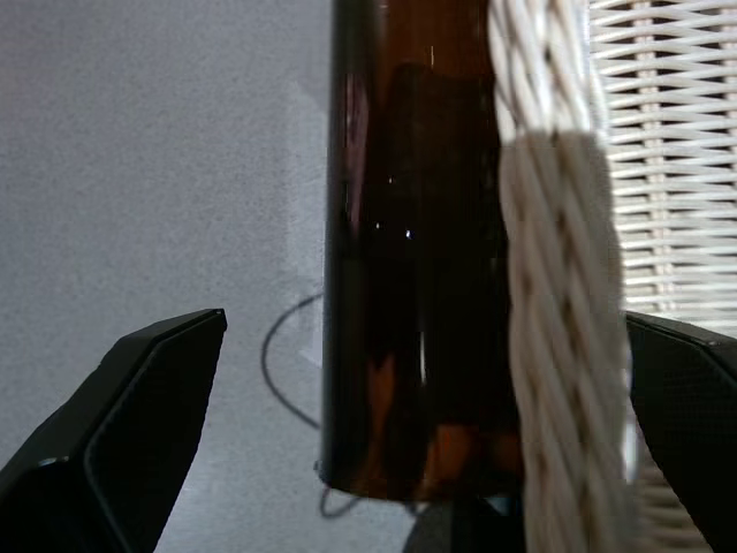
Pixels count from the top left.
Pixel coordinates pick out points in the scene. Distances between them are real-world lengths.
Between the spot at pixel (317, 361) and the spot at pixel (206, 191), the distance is 229mm.
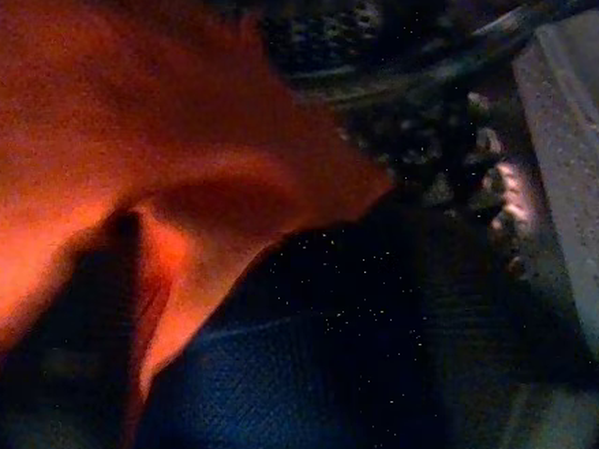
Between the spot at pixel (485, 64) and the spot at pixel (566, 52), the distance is 59mm.
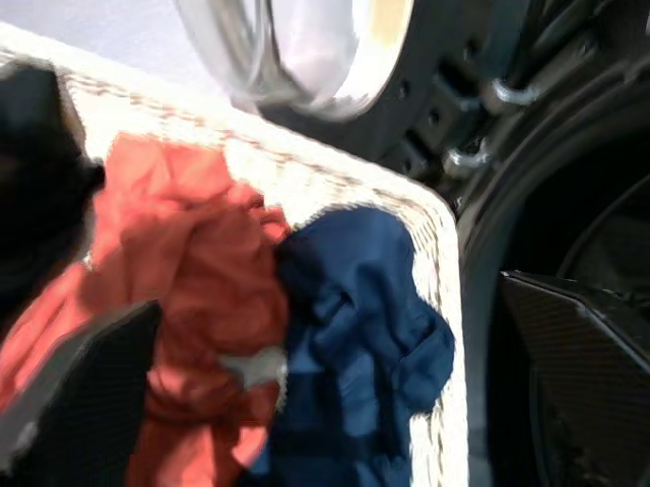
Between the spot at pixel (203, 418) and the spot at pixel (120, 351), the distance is 208mm.
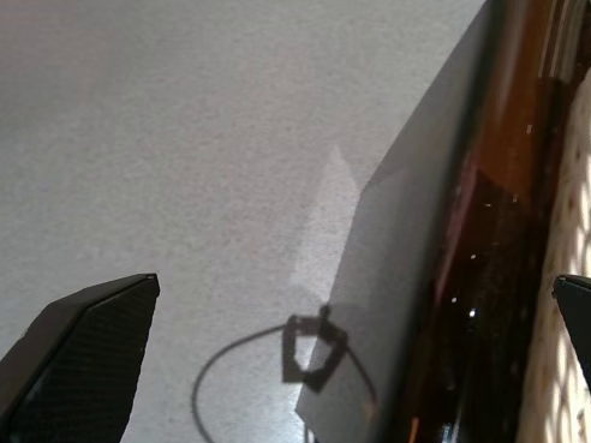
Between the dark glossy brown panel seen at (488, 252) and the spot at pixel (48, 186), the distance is 617mm.
